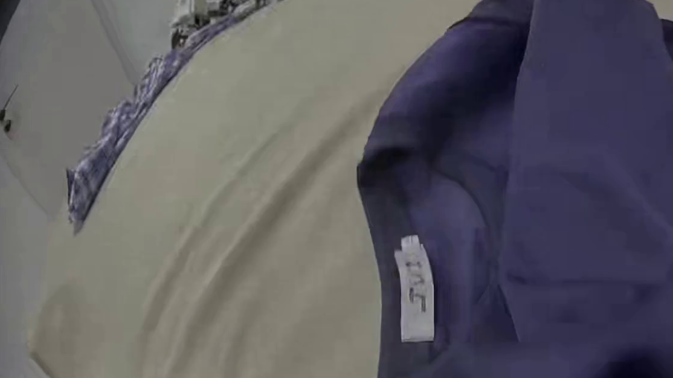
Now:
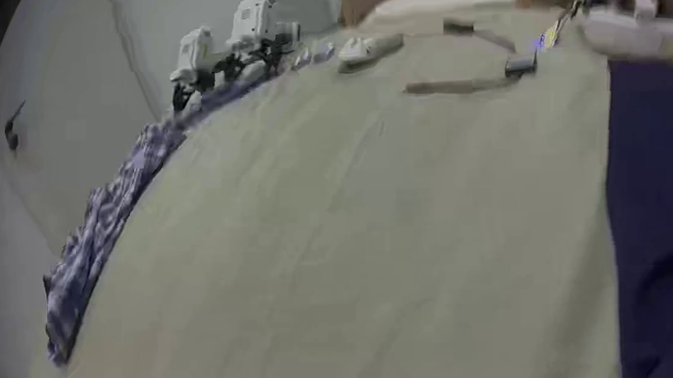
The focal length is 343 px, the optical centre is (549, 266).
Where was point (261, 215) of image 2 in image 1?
[277, 49]
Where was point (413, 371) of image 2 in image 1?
[370, 59]
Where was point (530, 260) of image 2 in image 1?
[438, 21]
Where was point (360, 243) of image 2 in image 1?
[345, 36]
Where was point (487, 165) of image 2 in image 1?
[420, 1]
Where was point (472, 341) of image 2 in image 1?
[402, 45]
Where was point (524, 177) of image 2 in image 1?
[441, 1]
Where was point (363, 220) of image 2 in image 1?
[347, 29]
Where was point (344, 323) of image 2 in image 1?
[334, 58]
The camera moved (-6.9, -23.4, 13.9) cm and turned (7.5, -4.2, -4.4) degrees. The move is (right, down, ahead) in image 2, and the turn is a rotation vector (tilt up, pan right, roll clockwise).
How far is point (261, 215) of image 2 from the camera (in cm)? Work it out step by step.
In image 1: (277, 49)
Lens distortion: too large to triangulate
Depth by eye ≈ 23.5 cm
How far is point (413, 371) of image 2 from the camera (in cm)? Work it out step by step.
In image 1: (370, 59)
Lens distortion: too large to triangulate
Depth by eye ≈ 16.7 cm
